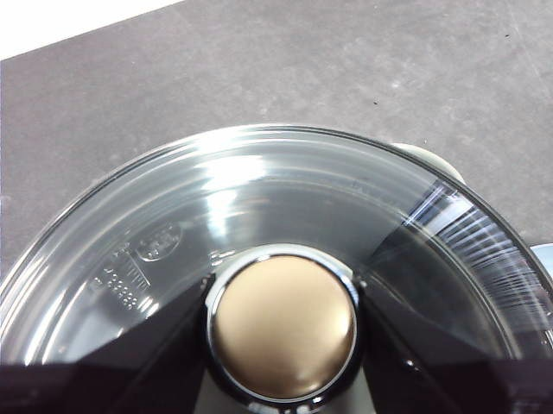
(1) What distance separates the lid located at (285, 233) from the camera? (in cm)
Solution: 17.4 cm.
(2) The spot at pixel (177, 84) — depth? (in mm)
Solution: 440 mm.
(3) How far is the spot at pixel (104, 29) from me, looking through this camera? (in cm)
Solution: 49.4 cm.
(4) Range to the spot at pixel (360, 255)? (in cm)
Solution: 16.9 cm.
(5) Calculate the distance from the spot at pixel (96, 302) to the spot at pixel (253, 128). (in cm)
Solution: 9.5 cm.
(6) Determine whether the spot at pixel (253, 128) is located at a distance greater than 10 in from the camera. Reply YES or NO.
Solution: NO.
